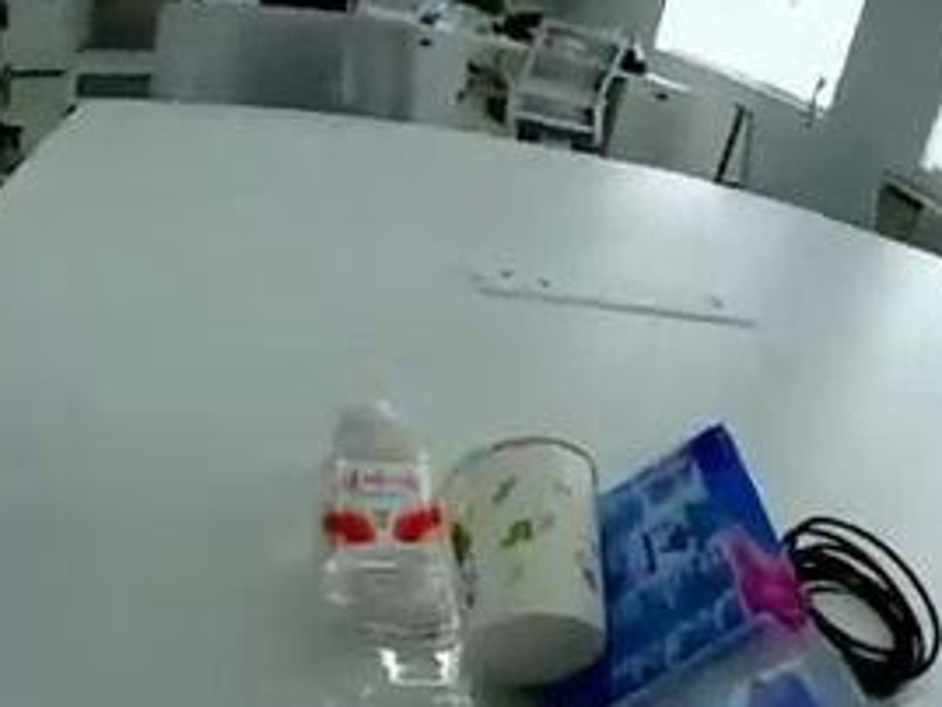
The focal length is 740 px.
### Do you know how wide the paper cup is?
around 50 millimetres

### What is the maximum extent of the paper cup?
around 95 millimetres

### Tell me the distance from the viewpoint to the paper cup.
around 277 millimetres

